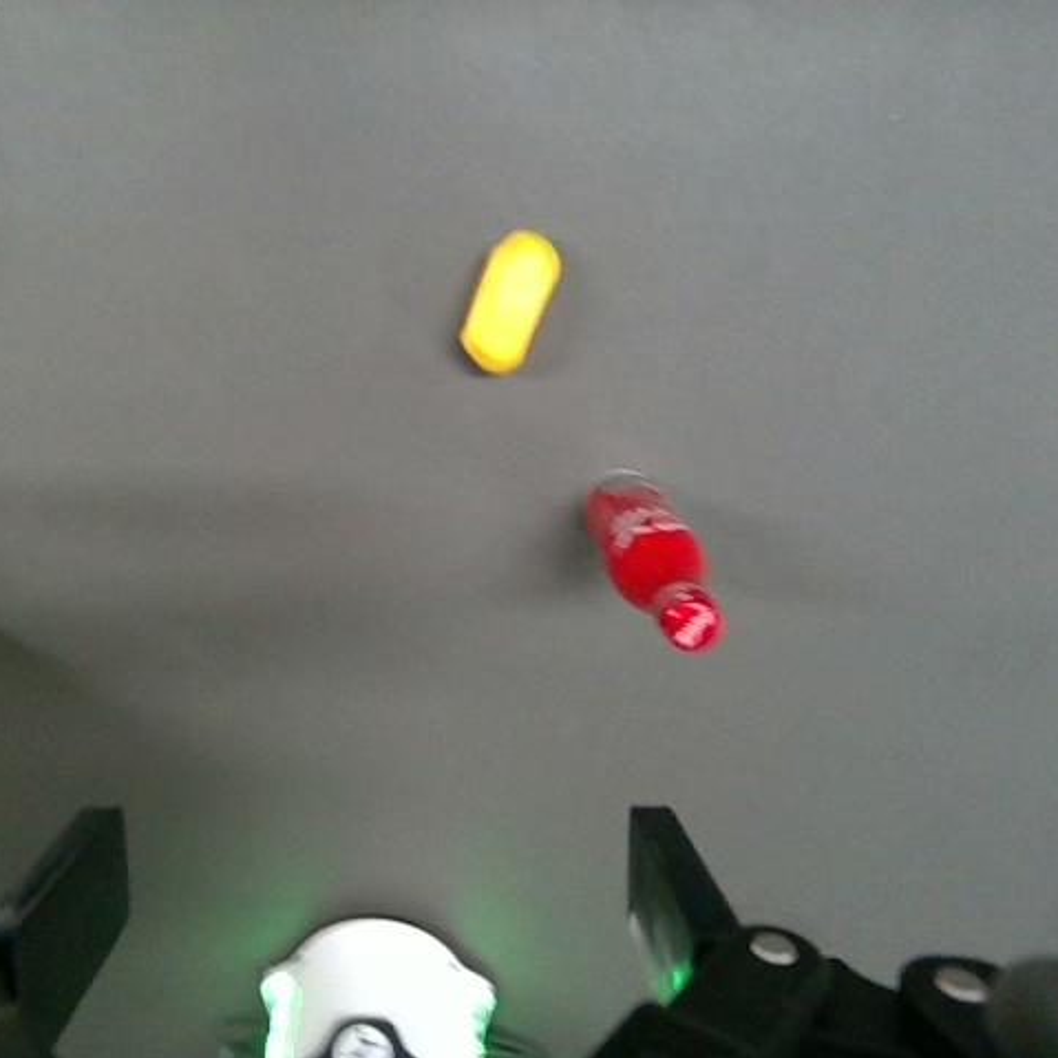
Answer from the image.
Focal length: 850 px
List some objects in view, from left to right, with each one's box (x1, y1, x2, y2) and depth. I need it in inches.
yellow capsule-shaped object: [462, 230, 561, 373], 18.9 in
red soda bottle: [585, 470, 724, 652], 17.4 in

